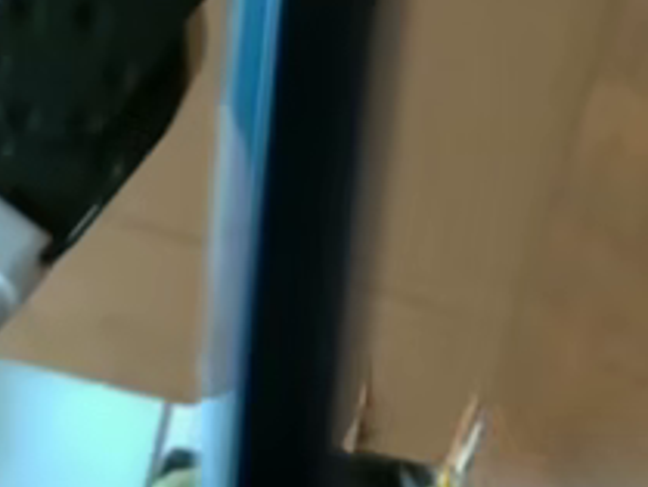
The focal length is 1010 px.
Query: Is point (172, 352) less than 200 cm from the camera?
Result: Yes
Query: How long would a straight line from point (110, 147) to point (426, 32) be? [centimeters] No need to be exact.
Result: 65 cm
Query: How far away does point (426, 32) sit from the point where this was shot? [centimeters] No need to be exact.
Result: 85 cm
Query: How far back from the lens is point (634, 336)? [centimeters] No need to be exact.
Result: 65 cm
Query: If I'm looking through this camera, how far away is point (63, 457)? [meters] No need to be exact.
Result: 3.52 m
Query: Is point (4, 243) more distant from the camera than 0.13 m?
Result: Yes
